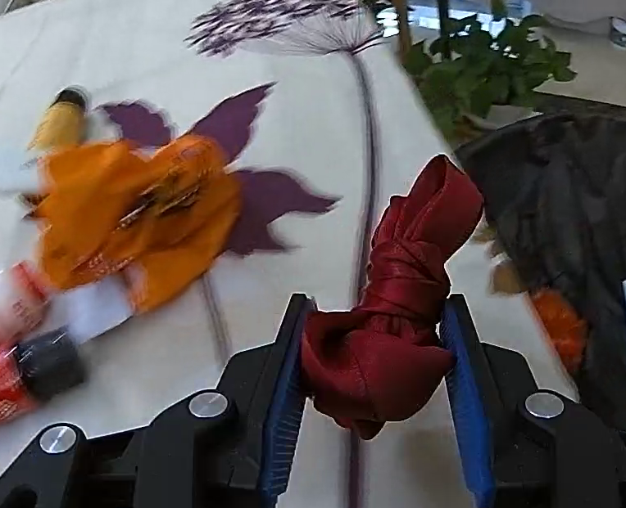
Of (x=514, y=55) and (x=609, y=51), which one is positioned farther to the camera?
(x=609, y=51)

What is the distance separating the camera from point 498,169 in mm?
324

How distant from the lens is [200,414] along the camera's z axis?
0.079m

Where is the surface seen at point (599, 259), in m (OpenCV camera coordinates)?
(0.207, 0.009, 0.327)

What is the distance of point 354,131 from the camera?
21.4 centimetres

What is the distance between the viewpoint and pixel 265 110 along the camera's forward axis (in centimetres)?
22.6

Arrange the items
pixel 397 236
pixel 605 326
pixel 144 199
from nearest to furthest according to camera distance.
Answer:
1. pixel 397 236
2. pixel 144 199
3. pixel 605 326

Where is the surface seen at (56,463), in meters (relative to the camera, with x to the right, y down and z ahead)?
(-0.040, 0.033, 0.067)

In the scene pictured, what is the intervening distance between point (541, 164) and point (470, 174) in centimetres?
6.4

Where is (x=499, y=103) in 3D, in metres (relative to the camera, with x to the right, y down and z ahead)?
(0.352, -0.283, 0.883)

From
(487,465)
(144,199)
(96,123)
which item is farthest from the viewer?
(96,123)

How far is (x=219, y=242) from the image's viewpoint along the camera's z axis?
7.13 inches

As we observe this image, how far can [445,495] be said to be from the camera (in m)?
0.124

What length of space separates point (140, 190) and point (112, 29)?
0.223 metres

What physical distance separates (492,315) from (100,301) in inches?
5.25

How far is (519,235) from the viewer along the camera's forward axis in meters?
0.330

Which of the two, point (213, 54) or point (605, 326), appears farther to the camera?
point (605, 326)

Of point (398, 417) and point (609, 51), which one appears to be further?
point (609, 51)

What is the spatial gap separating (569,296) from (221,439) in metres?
0.285

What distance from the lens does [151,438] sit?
0.243 ft

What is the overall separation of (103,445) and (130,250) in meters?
0.083

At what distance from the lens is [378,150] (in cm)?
20.7

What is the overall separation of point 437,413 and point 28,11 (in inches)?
16.61
